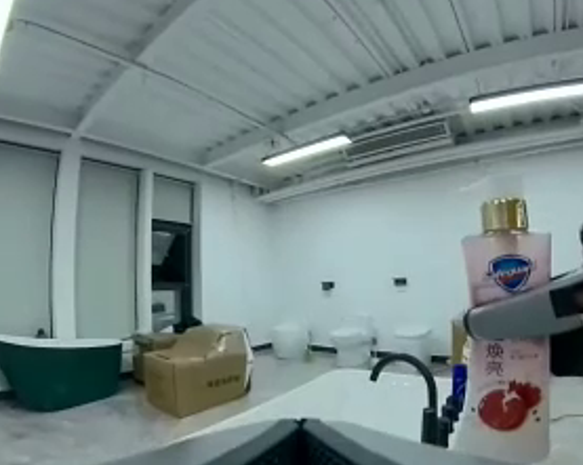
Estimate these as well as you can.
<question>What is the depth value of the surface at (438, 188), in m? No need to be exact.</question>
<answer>Close to 3.89 metres.</answer>
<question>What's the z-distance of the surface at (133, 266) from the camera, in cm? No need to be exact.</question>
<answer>That's 361 centimetres.</answer>
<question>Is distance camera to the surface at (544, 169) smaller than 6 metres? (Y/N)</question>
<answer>Y</answer>
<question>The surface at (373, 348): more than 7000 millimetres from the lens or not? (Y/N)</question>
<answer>N</answer>
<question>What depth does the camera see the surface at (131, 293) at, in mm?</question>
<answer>Somewhere near 3535 millimetres.</answer>
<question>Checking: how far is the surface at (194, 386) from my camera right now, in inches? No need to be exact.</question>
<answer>It's 92 inches away.</answer>
